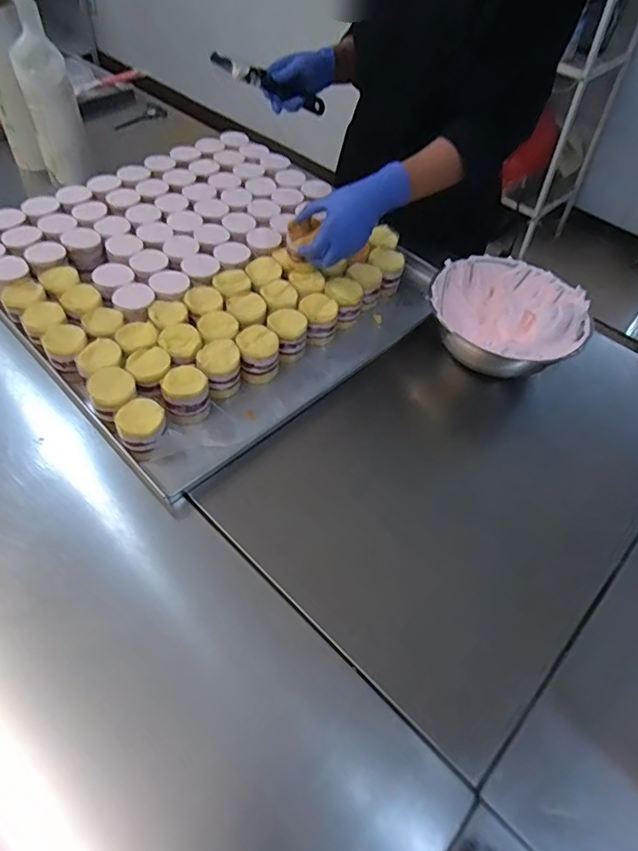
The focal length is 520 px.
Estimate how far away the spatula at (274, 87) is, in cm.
84.1
